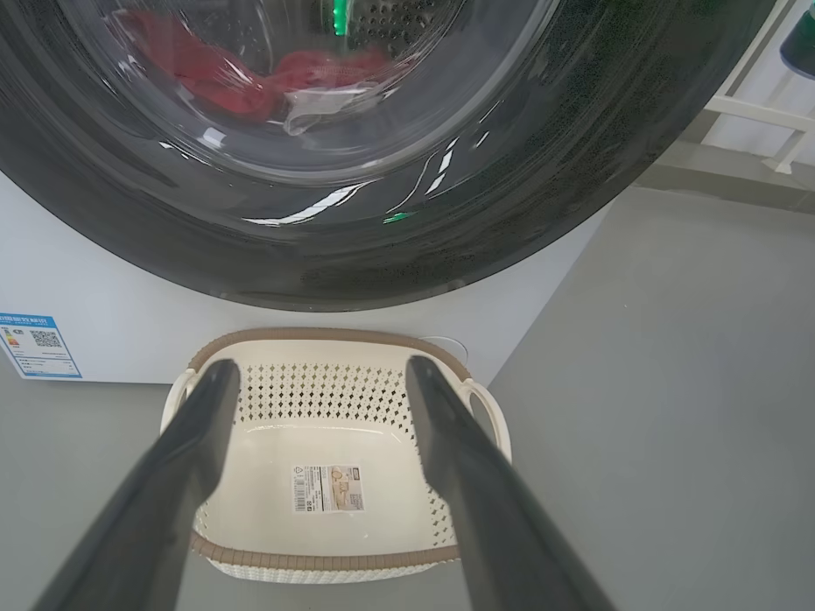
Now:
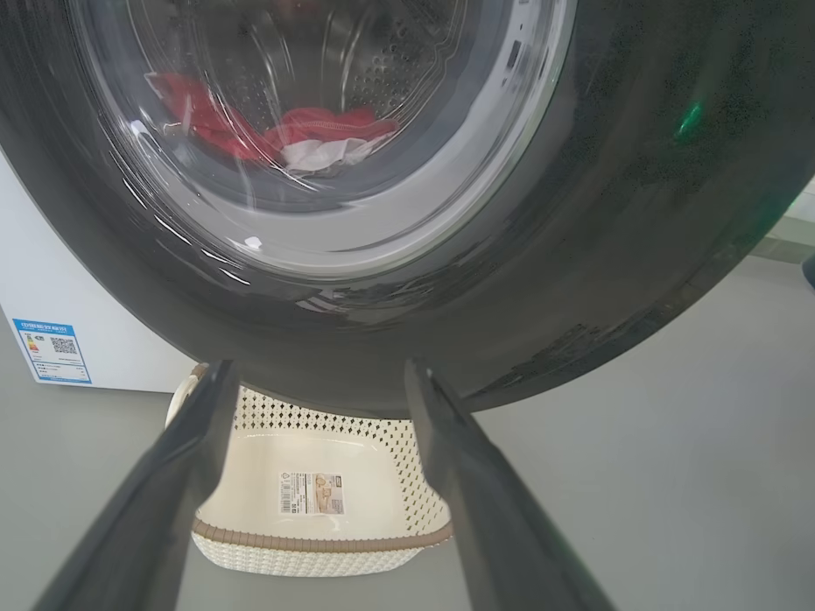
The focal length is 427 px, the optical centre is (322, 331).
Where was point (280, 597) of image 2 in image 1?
[299, 601]
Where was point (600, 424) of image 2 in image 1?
[630, 397]
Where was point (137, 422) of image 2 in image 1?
[135, 416]
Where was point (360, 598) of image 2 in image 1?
[385, 598]
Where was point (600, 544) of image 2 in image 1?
[637, 526]
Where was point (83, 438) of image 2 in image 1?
[77, 436]
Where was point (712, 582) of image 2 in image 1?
[753, 561]
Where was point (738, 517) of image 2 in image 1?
[776, 490]
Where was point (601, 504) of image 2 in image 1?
[636, 483]
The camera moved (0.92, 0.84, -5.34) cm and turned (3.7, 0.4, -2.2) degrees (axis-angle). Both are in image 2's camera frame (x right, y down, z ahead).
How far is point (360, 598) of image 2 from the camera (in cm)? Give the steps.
Same point in image 1: (385, 598)
Lens distortion: small
Corrected for the turn = (385, 598) rotated by (-3.7, -0.4, 2.2) degrees = (373, 640)
Disparity in y = 640 - 598 = 42 px
Pixels from centre = 640 - 331 = 309 px
Depth = (focal length * move down - pixels from centre * move ahead) / disparity = (427 * 0.84 - 309 * (-5.34)) / 42 = (358.68 - (-1650.06)) / 42 = 2008.74 / 42 = 47.8 cm
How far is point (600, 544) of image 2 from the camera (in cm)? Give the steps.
Same point in image 1: (637, 526)
Lens distortion: too large to triangulate
Estimated depth ≈ 57.7 cm
